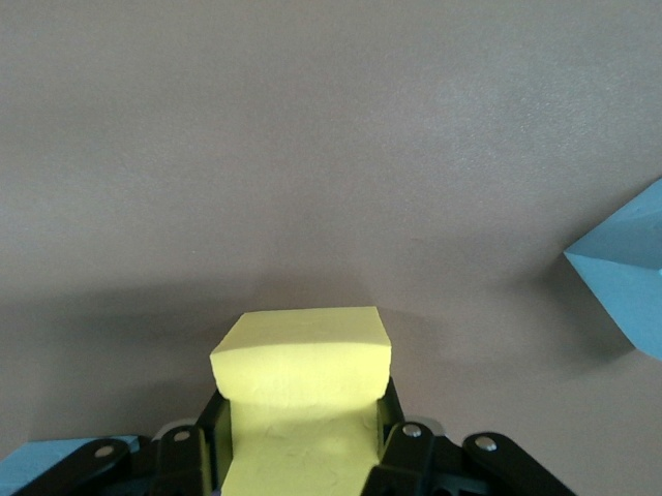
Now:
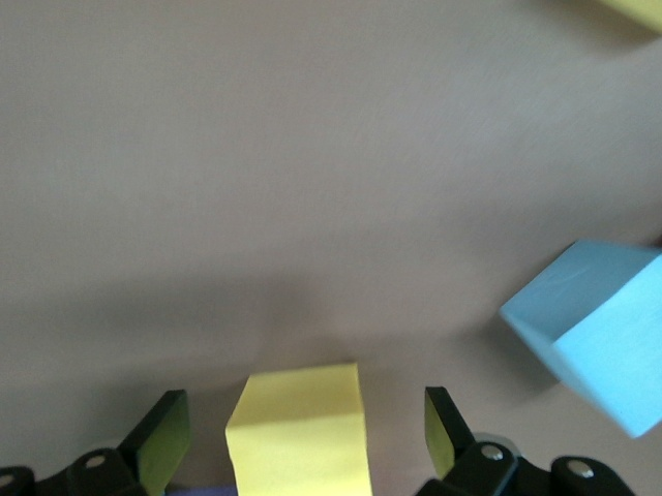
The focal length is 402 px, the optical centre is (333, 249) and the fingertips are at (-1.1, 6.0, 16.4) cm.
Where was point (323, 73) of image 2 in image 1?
out of view
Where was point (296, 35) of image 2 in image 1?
out of view
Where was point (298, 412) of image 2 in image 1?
[303, 338]
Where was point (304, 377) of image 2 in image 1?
[312, 314]
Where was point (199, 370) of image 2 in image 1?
[183, 301]
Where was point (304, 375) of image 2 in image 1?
[312, 313]
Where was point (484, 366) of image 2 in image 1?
[539, 322]
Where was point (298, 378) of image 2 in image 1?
[304, 315]
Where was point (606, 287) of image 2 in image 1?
out of view
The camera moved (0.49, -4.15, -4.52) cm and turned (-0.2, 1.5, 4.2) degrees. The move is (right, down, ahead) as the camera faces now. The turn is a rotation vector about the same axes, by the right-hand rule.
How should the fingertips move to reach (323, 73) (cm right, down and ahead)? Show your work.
In image 1: out of view, so can't triangulate
Depth ≈ 21.7 cm
Right of the camera = (x - centre x) · depth / focal length = (323 - 333) · 21.7 / 402 = -0.5 cm
Down from the camera = (y - centre y) · depth / focal length = (73 - 249) · 21.7 / 402 = -9.5 cm
From the fingertips = (right, down, depth) - fingertips = (-0.5, -9.5, 21.7) - (-1.1, 6.0, 16.4) = (0.6, -15.5, 5.3) cm
Between the fingers? no
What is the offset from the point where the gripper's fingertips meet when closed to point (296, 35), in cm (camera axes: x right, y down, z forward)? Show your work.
In image 1: out of view, so can't triangulate
Depth ≈ 21.5 cm
Right of the camera ≈ -2.0 cm
Down from the camera ≈ -11.6 cm
From the fingertips = (right, down, depth) - fingertips = (-2.0, -11.6, 21.5) - (-1.1, 6.0, 16.4) = (-0.9, -17.6, 5.1) cm
Between the fingers? no
